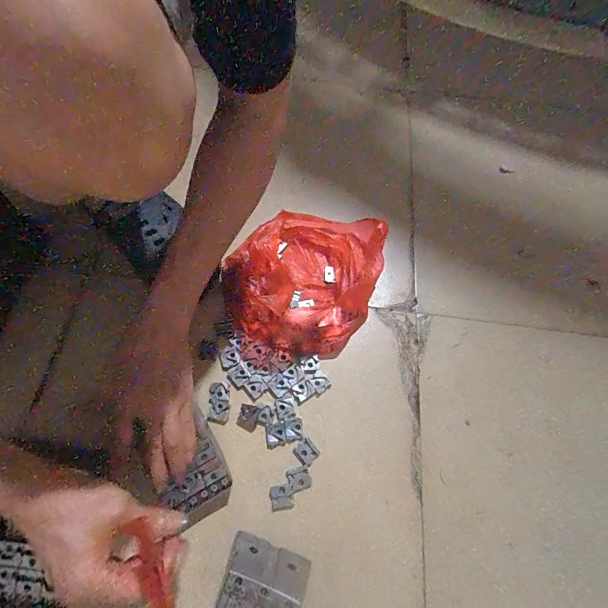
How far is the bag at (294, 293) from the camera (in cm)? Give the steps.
Endpoints: (222, 268), (383, 268)
Real size ≈ 22.8 cm
Apparent size = 383 - 222 = 161 px
Focal length ≈ 360 px
Depth = focal length × real size / apparent size = 360 × 22.8 / 161 = 51.0 cm
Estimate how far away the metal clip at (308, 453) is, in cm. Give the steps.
Endpoints: (297, 441), (313, 461)
Real size ≈ 3.1 cm
Apparent size = √((313 - 297)² + (461 - 441)²) = 26 px
Depth = focal length × real size / apparent size = 360 × 3.1 / 26 = 42.9 cm
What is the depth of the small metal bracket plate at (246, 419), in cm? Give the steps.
Endpoints: (253, 404), (247, 431)
Real size ≈ 3.5 cm
Apparent size = √((253 - 247)² + (431 - 404)²) = 28 px
Depth = focal length × real size / apparent size = 360 × 3.5 / 28 = 45.0 cm
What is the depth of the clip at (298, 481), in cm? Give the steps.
Endpoints: (288, 484), (311, 475)
Real size ≈ 2.8 cm
Apparent size = √((311 - 288)² + (484 - 475)²) = 25 px
Depth = focal length × real size / apparent size = 360 × 2.8 / 25 = 40.3 cm
